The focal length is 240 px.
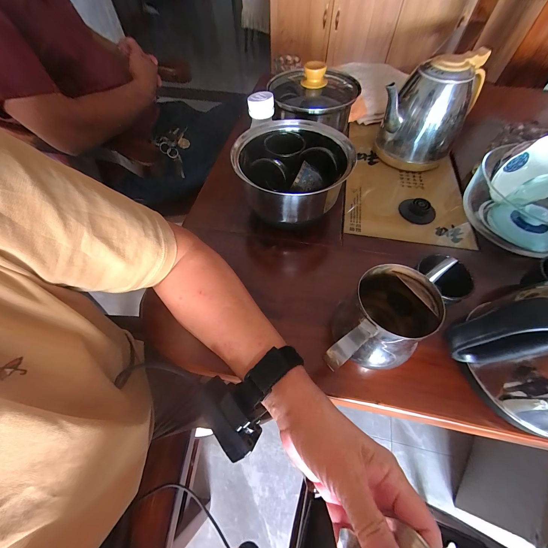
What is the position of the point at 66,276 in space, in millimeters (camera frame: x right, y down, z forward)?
(-159, 2, 185)

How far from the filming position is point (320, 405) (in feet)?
0.65

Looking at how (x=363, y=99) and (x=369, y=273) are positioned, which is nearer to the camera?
(x=369, y=273)

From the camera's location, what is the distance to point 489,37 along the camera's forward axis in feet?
4.92

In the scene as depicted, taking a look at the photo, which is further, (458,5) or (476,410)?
(458,5)

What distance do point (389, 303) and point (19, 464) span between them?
1.103ft

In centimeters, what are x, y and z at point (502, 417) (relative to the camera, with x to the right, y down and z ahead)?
(23.0, 14.4, 24.3)

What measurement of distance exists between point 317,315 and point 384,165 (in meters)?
0.35

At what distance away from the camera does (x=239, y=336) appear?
23.6cm

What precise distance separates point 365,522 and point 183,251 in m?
0.27

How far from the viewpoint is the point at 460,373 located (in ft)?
0.87

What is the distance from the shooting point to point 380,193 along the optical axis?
0.53 metres

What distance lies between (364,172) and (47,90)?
64.3 cm

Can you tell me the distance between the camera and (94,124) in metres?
0.53

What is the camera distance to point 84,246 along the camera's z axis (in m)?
0.19

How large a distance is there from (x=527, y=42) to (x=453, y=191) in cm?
143.5

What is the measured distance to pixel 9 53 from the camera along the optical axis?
426 mm

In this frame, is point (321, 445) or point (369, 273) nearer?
point (321, 445)

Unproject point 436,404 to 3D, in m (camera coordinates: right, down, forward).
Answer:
(0.171, 0.137, 0.253)

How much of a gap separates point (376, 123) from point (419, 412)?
0.58 meters

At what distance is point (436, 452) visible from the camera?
804mm

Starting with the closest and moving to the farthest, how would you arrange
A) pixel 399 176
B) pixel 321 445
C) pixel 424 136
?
pixel 321 445
pixel 424 136
pixel 399 176

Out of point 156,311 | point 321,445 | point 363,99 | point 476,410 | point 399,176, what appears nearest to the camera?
point 321,445
